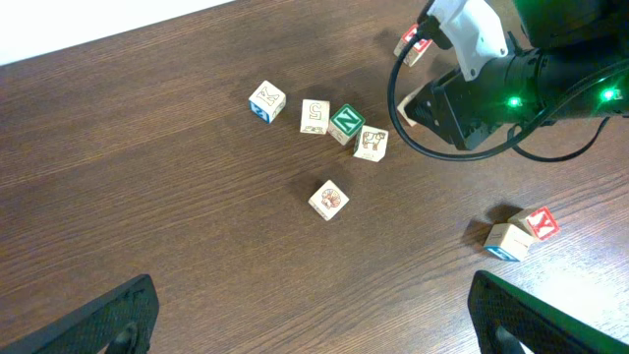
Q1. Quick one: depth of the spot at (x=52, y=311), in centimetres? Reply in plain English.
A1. The spot at (x=52, y=311) sits about 31.7cm away.

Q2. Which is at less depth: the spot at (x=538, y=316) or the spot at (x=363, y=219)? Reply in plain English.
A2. The spot at (x=538, y=316) is closest.

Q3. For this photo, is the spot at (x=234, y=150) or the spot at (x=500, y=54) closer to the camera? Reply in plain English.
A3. The spot at (x=500, y=54), it seems.

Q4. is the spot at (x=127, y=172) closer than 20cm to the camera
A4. No

